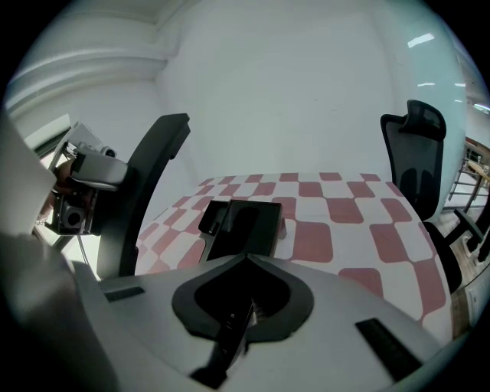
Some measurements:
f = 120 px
### What's the distance to the black handset at (x=243, y=230) from the camera position?
a) 10.6 inches
b) 7.2 inches
c) 15.6 inches
d) 4.9 inches
d

### Measure the black handset at (x=243, y=230) to the surface at (x=333, y=145), straight line.
a) 81.0 inches
b) 38.4 inches
b

### Find the depth of the surface at (x=207, y=126).
a) 39.3 inches
b) 75.2 inches
c) 10.7 inches
d) 20.5 inches
a

### Which has the larger depth value, the surface at (x=215, y=141) or the surface at (x=292, y=240)?
a) the surface at (x=215, y=141)
b) the surface at (x=292, y=240)
a

